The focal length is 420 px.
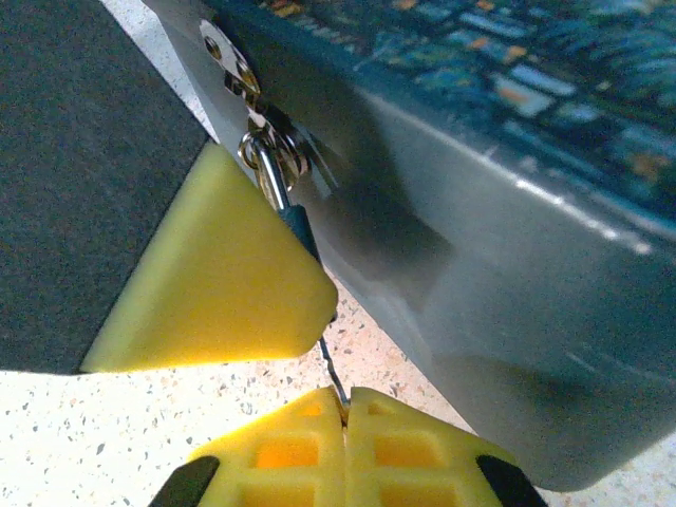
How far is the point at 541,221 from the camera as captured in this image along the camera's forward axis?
0.146 feet

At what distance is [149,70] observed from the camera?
4.9cm

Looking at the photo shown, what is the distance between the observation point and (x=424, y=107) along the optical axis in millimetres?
54

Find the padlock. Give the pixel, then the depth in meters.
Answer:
(273, 180), 0.097 meters

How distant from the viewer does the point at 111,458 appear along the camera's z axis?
0.177 metres

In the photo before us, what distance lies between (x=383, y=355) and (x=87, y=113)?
12.3cm

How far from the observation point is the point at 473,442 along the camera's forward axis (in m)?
0.067

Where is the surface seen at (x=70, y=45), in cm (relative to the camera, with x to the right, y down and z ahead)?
(-2.8, -2.2, 4.3)

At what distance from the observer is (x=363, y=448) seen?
0.066 m

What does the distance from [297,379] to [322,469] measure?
100 mm

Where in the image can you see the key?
(330, 364)

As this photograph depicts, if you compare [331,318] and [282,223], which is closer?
[282,223]

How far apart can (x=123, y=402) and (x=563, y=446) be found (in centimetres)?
18.1

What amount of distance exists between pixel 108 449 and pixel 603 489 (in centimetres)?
18.7

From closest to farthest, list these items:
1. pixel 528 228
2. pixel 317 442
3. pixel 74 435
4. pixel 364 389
pixel 528 228 < pixel 317 442 < pixel 364 389 < pixel 74 435

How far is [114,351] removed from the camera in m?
0.053

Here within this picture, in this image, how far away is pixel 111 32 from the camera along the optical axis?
0.046 metres

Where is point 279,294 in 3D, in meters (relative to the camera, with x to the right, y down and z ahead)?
(-0.010, 0.006, 0.069)

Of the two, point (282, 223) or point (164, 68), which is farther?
point (164, 68)
